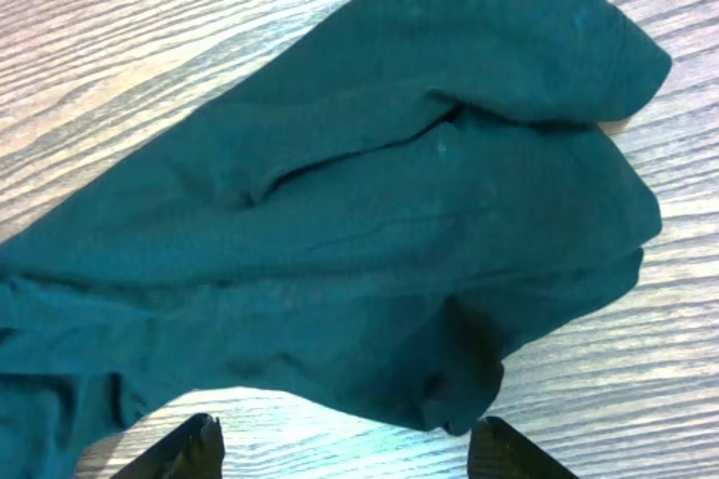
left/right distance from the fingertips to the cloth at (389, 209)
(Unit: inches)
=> About 0.7in right.
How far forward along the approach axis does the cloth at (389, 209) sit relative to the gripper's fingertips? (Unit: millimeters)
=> Roughly 117mm ahead of the tips.
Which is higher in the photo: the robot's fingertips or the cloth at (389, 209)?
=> The cloth at (389, 209) is higher in the photo.
